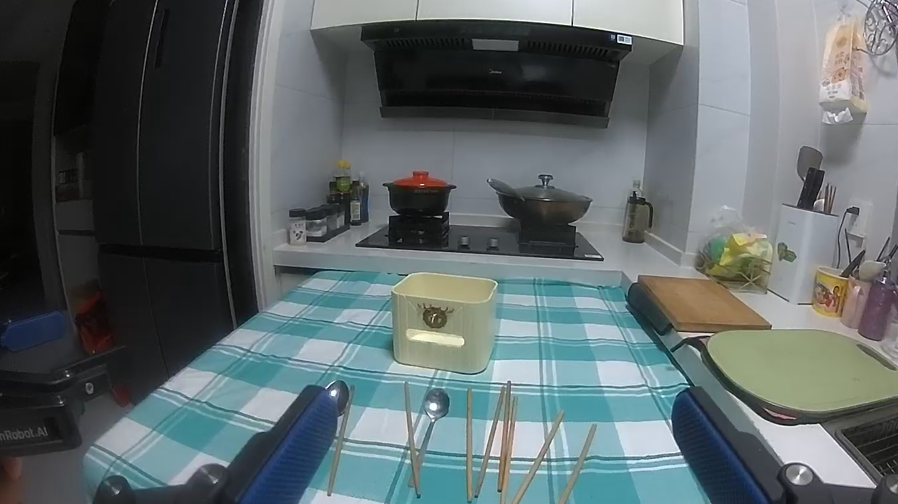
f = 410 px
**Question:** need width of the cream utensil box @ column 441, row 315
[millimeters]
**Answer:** 164 mm

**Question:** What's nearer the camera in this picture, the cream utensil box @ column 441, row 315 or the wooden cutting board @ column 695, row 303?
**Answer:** the cream utensil box

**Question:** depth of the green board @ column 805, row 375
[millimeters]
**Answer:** 479 mm

